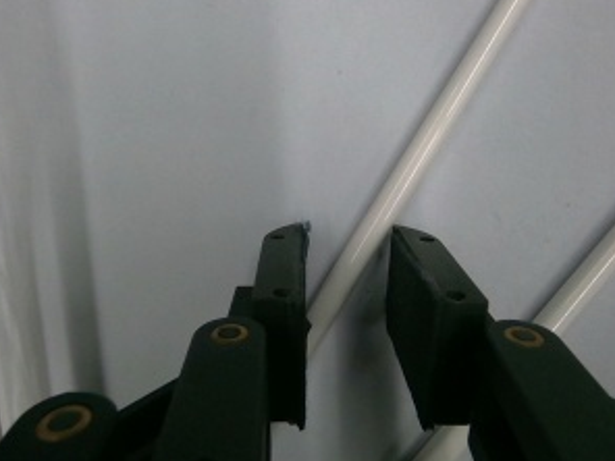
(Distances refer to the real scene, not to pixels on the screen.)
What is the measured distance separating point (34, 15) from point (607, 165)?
14.4 cm

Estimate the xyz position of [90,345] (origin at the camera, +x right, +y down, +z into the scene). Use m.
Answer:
(-0.058, 0.031, 0.121)

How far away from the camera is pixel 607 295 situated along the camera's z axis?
0.11 metres

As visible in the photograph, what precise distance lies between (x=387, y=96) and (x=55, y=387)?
0.383 feet

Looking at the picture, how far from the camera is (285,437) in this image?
0.390 feet

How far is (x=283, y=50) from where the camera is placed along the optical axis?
0.11m

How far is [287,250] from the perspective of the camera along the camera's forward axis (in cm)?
8.6

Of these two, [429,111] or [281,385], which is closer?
[281,385]

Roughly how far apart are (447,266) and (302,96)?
5.6 centimetres

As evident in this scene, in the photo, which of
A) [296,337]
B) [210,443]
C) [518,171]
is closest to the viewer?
[210,443]

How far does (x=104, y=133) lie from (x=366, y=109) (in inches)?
2.59

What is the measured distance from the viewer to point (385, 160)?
0.11 metres

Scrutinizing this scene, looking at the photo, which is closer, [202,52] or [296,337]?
[296,337]

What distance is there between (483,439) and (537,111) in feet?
0.25

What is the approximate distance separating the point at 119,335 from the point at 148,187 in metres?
0.04

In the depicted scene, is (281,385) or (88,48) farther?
(88,48)

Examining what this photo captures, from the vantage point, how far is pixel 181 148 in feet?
0.37

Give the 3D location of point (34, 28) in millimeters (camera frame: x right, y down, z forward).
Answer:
(-68, -51, 112)

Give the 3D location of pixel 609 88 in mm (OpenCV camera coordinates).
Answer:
(70, -33, 103)

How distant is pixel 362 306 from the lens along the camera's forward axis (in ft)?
0.37

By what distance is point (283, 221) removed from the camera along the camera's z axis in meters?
0.11

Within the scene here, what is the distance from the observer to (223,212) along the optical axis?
0.11m

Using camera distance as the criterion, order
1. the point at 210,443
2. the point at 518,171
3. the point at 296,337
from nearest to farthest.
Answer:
the point at 210,443, the point at 296,337, the point at 518,171
